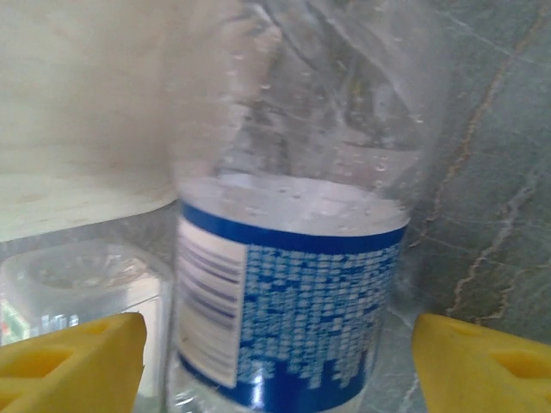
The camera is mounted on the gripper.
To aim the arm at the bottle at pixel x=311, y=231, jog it one centimetre right and four centimetres up.
